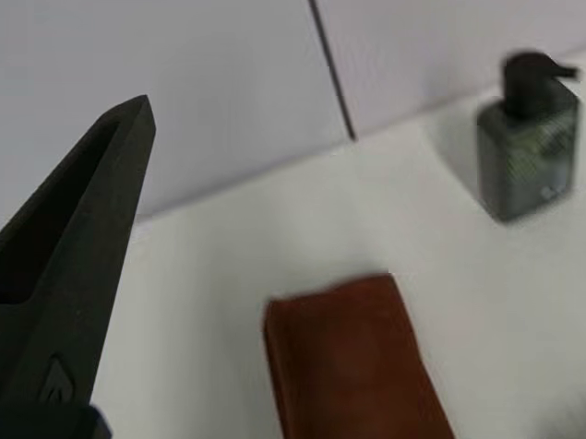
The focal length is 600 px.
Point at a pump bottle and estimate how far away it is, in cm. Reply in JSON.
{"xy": [530, 141], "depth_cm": 39.4}
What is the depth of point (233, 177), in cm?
54.7
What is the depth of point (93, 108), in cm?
45.0
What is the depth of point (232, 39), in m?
0.445
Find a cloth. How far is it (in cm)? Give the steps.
Position in the image: (352, 364)
Edge pixels: (275, 400), (422, 360)
Apparent size = √((422 - 275)² + (400 - 360)²) = 152 px
Actual size ≈ 9.6 cm
Depth = focal length · actual size / apparent size = 600 · 9.6 / 152 = 37.9 cm
